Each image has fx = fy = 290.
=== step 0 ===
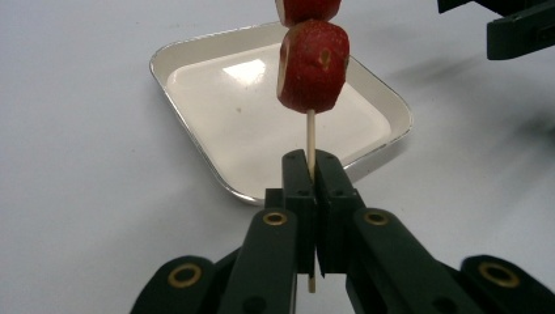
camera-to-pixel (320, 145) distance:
19.3 centimetres.
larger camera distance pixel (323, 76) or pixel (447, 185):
Pixel (447, 185).
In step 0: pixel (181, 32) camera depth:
25.2 centimetres.
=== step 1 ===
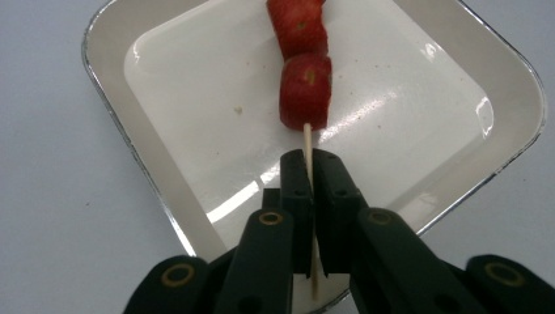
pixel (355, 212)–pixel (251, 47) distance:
9.7 centimetres.
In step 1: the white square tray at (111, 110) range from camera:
10.5 centimetres.
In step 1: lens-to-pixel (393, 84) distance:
13.0 centimetres.
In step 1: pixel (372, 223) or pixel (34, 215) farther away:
Pixel (34, 215).
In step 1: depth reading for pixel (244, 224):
11.0 centimetres.
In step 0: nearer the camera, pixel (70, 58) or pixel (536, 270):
Pixel (536, 270).
